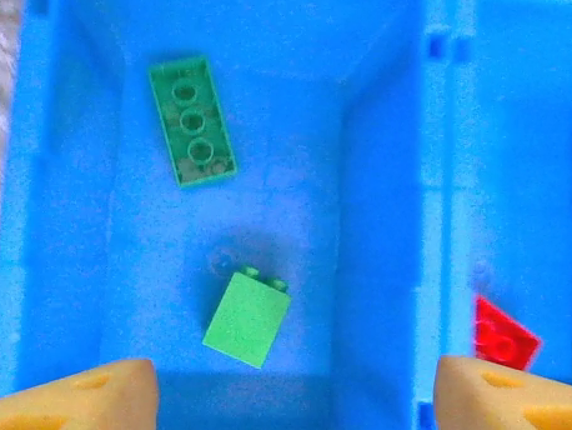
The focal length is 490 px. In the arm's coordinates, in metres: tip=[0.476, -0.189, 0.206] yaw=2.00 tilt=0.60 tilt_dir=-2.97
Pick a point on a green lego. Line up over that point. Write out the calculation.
Green lego: at (194, 124)
Spot straight below the gripper: (241, 314)
Gap right in the image ≈ -0.024 m
Gap up in the image ≈ 0.098 m
Image right, in the arm's axes = (cos(yaw), sin(yaw)) = (cos(2.00), sin(2.00)) = (-0.416, 0.909)
Image up, in the arm's axes = (-sin(yaw), cos(yaw)) = (-0.909, -0.416)
Move = gap right * image right + gap up * image up = -0.024 * (-0.416, 0.909) + 0.098 * (-0.909, -0.416) = (-0.079, -0.063) m
Target = tip + move = (0.476, -0.189) + (-0.079, -0.063) = (0.397, -0.252) m
Length of the move = sqrt((-0.079)^2 + (-0.063)^2) = 0.101 m
Lined up before moving (within 0.02 m)? 0.101 >= 0.02, so no
